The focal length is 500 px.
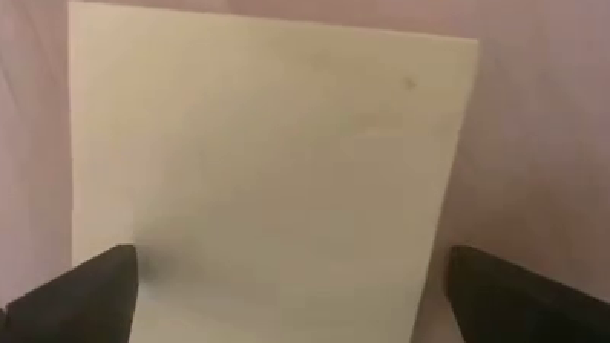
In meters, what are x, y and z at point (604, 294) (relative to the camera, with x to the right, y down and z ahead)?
(0.059, 0.025, 0.103)

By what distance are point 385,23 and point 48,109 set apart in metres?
0.077

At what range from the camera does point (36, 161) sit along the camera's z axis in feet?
0.367

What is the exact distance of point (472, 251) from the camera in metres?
0.105

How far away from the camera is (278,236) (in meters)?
0.097

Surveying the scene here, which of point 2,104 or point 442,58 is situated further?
point 2,104

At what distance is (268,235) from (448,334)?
0.045 m

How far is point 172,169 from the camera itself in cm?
9.7

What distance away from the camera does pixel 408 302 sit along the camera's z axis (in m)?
0.098

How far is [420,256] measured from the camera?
3.76 inches

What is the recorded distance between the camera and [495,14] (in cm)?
9.7

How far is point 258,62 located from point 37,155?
0.061m

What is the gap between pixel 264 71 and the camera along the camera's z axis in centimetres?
9.0

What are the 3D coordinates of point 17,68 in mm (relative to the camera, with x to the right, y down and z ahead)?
(-66, -24, 109)

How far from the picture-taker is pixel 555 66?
0.098 metres

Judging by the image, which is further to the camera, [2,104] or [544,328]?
[2,104]

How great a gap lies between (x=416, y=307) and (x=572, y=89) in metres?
0.050

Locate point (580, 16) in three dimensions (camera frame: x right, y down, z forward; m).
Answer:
(0.050, -0.028, 0.096)

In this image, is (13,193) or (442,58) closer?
(442,58)

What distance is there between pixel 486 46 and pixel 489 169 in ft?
0.077

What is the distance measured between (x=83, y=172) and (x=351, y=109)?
0.184 feet
